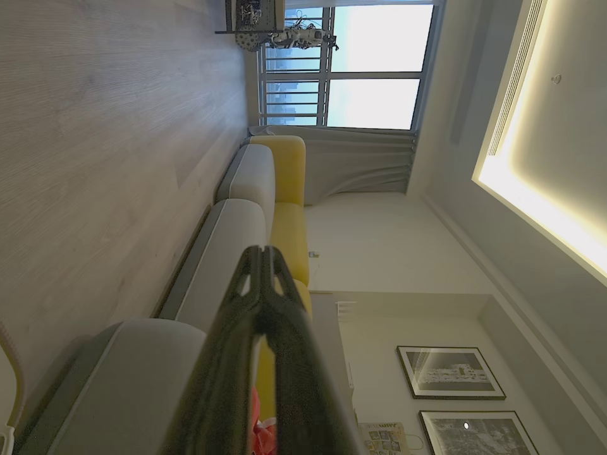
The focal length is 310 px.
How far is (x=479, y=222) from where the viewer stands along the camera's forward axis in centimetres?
329.3

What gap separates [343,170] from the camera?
391.0 cm

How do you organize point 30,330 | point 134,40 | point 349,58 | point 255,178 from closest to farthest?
point 30,330 → point 134,40 → point 255,178 → point 349,58

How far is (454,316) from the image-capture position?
282.5 centimetres

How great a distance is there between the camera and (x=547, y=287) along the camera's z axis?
8.324ft

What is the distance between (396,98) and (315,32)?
1399 mm

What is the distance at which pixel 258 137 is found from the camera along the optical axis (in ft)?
9.97

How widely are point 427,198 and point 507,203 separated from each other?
1330 mm

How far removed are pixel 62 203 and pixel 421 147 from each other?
154.64 inches

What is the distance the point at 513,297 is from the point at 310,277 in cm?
166.3

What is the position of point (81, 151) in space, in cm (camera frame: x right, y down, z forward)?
(-53.7, -18.3, 68.3)

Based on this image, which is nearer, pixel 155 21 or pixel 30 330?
pixel 30 330

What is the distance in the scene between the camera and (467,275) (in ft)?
9.47

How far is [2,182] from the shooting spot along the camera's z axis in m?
0.47

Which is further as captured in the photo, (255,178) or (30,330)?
(255,178)

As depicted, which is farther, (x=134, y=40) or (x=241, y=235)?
(x=241, y=235)

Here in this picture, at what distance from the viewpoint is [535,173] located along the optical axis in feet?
9.48

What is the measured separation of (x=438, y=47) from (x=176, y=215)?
11.240ft

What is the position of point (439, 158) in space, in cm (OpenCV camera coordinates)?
(167.3, -86.4, 397.8)

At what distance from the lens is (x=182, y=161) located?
4.546 feet

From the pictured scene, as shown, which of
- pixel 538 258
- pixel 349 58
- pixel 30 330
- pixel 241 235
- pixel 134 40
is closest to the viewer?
pixel 30 330

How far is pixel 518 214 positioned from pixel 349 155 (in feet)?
6.03

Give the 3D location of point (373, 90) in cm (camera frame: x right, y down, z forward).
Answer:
(83.2, -165.5, 376.2)
